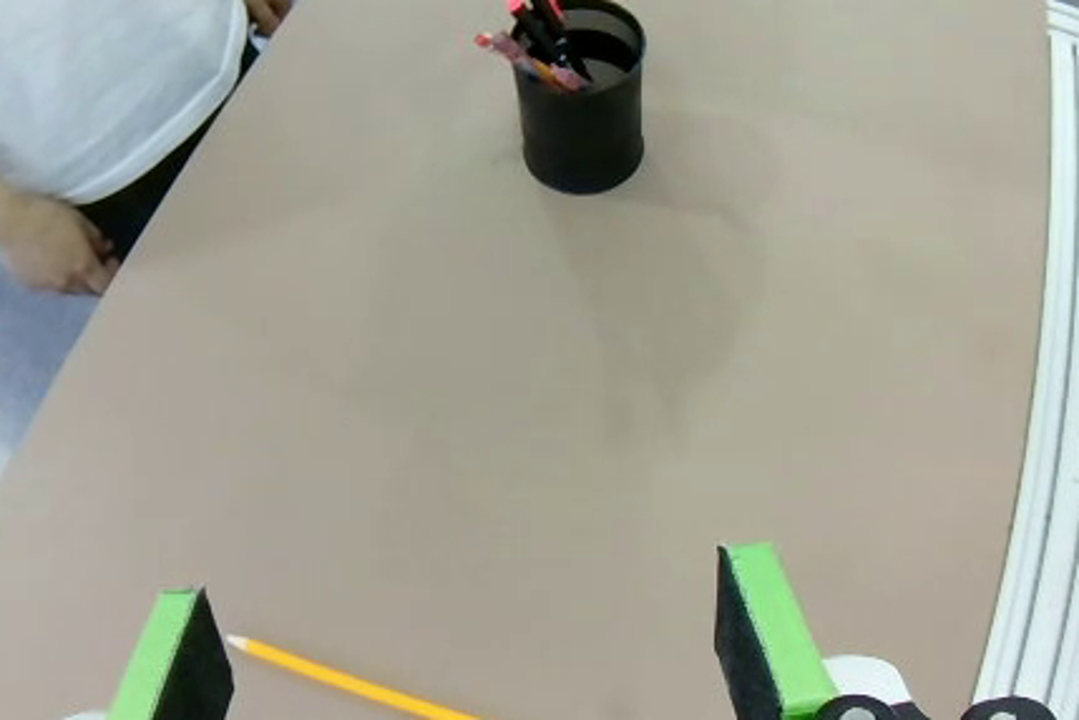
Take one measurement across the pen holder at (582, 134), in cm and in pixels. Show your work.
Physical size ~ 7.3 cm
Opposite edges: (518, 93), (639, 95)
Size in pixels = sqrt((639 - 518)**2 + (95 - 93)**2) = 121 px
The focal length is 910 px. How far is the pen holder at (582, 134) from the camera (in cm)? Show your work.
Depth = focal length * physical size / size in pixels = 910 * 7.3 / 121 = 54.9 cm
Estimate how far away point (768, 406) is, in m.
0.51
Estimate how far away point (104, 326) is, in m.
0.60
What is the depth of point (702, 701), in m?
0.44
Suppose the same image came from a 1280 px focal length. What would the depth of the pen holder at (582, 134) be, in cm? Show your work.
Depth = focal length * physical size / size in pixels = 1280 * 7.3 / 121 = 77.2 cm
